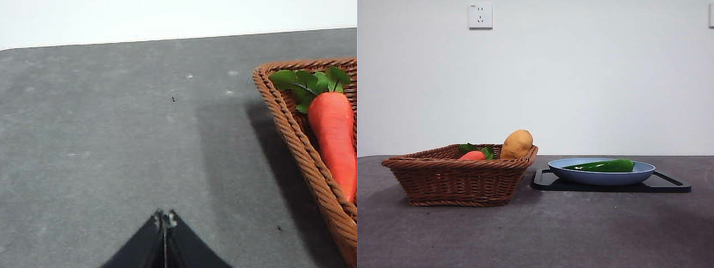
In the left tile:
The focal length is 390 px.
Prompt: The surface at column 141, row 55 is how far from the camera?
Response: Roughly 673 mm

Prompt: The basket at column 312, row 162 is how far from the camera?
Response: Roughly 266 mm

Prompt: The surface at column 283, row 44 is how far from the camera?
Response: Roughly 687 mm

Prompt: The surface at column 201, row 158 is how far from the camera?
Response: Roughly 384 mm

Prompt: The surface at column 115, row 183 is how far from the camera?
Response: Roughly 353 mm

